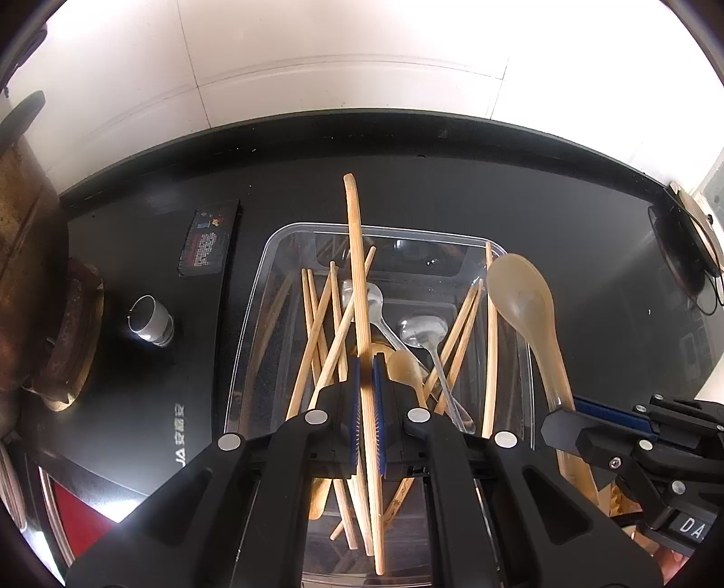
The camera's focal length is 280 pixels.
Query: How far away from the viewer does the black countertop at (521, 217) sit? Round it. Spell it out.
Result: thirty-one centimetres
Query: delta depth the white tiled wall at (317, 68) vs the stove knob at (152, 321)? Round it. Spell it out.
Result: nine centimetres
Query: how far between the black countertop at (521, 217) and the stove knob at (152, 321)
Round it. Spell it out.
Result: forty-two centimetres
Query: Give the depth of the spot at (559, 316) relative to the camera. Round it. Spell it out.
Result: twenty-four centimetres
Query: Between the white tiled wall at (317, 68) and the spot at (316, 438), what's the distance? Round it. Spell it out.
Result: forty-one centimetres
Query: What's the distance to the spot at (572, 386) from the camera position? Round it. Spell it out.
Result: twenty-one centimetres
